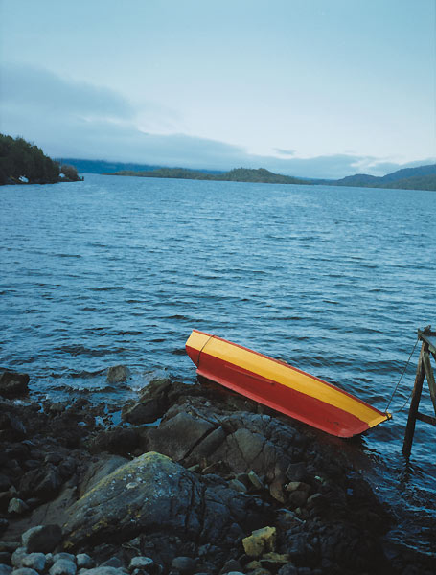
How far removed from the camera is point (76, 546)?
6273 mm

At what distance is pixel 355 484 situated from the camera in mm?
9250

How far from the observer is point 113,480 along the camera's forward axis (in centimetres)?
715

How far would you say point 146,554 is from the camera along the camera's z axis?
20.5 feet

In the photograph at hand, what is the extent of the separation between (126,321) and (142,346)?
8.97 feet

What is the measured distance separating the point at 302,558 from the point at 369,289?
2111 cm

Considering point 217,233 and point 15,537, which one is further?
point 217,233

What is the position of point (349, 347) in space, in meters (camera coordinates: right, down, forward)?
(5.17, 2.36, 17.38)

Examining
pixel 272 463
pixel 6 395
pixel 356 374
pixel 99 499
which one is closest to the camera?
pixel 99 499

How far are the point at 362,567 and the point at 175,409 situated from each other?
5373 mm

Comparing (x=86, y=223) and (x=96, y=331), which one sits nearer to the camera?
(x=96, y=331)

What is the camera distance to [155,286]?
24.9 m

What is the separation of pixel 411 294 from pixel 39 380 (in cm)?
2083

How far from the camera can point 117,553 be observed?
20.4 feet

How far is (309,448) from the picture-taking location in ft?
33.1

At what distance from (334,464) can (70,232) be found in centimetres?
3727

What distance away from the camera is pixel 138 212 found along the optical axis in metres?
66.7

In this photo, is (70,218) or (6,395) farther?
(70,218)

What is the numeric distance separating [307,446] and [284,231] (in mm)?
44478

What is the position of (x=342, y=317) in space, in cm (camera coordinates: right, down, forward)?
(589, 143, 2084)

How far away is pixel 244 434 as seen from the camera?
952cm

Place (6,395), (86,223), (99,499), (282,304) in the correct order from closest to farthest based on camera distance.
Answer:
(99,499) < (6,395) < (282,304) < (86,223)

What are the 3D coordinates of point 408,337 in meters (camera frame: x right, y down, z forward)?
(8.17, 2.16, 18.91)
